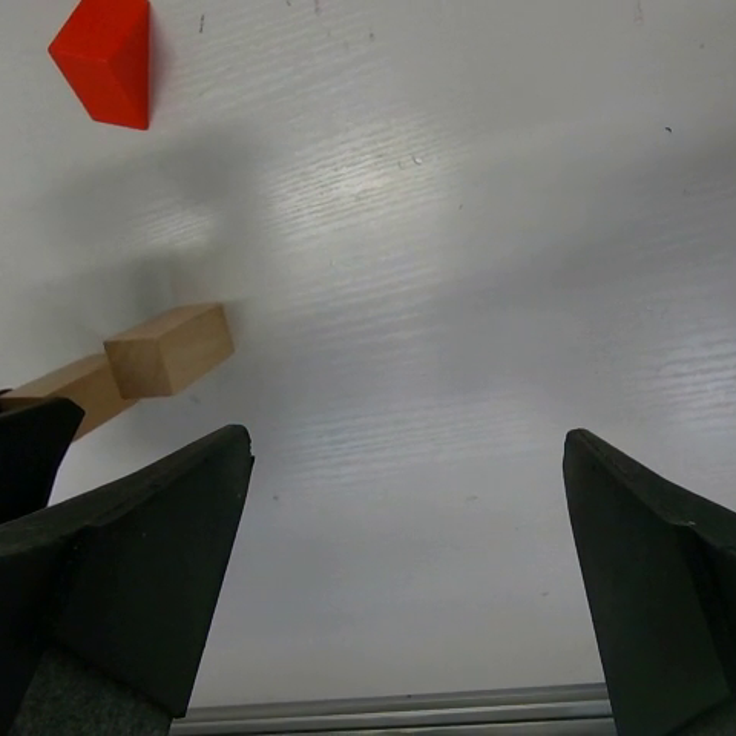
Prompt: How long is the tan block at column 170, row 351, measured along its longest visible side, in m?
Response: 0.052 meters

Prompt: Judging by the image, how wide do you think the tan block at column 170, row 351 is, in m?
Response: 0.031 meters

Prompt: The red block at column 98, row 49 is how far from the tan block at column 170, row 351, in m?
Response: 0.113 meters

